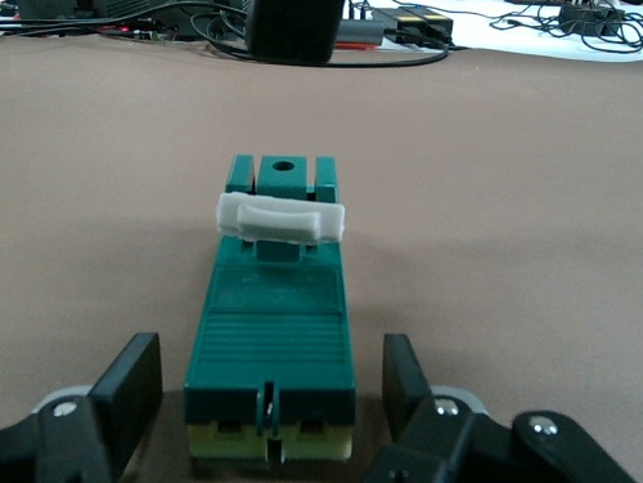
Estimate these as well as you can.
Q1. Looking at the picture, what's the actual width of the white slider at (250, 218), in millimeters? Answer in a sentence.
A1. Width-wise, the white slider at (250, 218) comes in at 13mm.

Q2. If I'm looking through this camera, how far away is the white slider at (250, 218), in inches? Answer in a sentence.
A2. The white slider at (250, 218) sits 5.7in from the camera.

